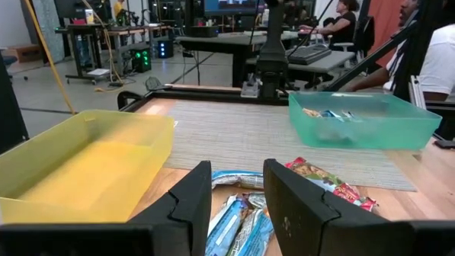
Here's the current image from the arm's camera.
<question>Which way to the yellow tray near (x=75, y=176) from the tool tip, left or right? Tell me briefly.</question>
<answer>Hmm, left.</answer>
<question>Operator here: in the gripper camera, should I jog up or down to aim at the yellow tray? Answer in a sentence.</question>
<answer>Move down in the image.</answer>
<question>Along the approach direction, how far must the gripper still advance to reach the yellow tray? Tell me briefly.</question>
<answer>Around 247 mm to go.</answer>
